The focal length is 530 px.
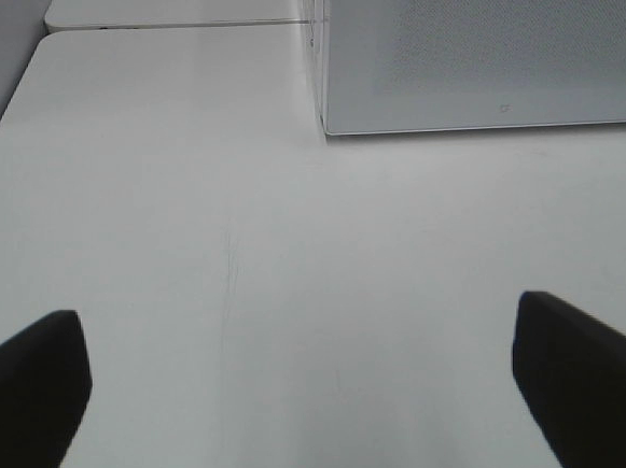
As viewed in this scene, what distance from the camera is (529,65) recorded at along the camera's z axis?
0.51 metres

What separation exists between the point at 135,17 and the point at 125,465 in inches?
25.27

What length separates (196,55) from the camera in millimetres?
691

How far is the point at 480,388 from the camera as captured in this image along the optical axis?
1.276ft

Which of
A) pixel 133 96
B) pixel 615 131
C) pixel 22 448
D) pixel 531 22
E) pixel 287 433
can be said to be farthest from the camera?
pixel 133 96

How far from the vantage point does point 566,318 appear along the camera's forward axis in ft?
0.34

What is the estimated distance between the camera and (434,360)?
40.3 cm

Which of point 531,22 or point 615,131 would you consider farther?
point 615,131

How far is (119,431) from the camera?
368 mm

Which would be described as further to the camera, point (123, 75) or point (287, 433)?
point (123, 75)

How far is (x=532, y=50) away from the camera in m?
0.49

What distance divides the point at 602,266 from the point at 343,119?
0.27 metres

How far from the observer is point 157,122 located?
595mm

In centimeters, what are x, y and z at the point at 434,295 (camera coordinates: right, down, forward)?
(9.9, 5.0, 44.0)

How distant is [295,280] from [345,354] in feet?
0.26

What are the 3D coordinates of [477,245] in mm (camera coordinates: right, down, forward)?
(145, 10, 471)

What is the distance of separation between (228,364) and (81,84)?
0.44 m

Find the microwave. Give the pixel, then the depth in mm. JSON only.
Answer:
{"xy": [478, 50], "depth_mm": 490}
